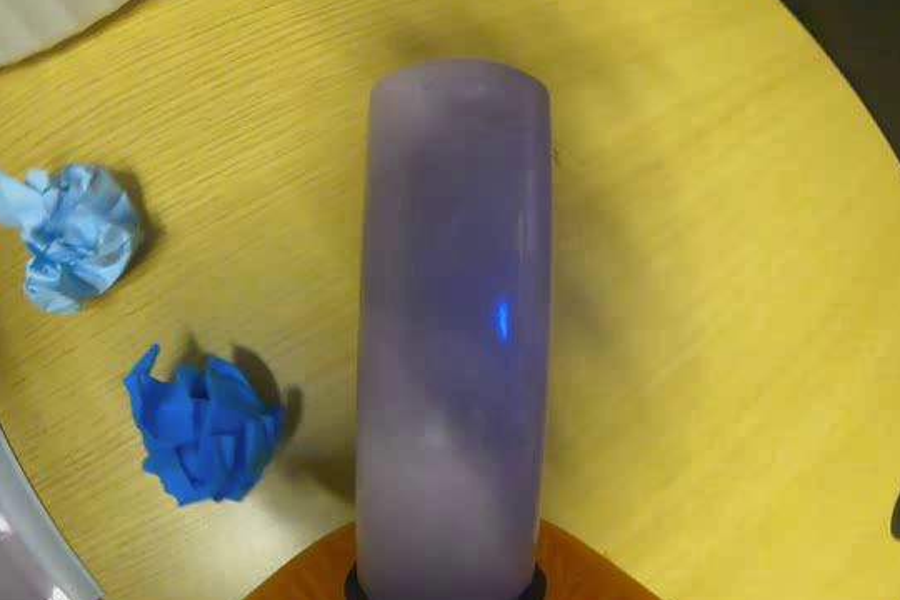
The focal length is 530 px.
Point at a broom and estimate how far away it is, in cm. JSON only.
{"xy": [452, 339], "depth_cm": 8.8}
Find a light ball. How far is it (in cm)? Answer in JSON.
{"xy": [72, 232], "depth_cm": 12.8}
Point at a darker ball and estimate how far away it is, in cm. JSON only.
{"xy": [200, 427], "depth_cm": 12.9}
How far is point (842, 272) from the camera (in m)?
0.217
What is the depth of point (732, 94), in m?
0.212
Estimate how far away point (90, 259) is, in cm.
13.2
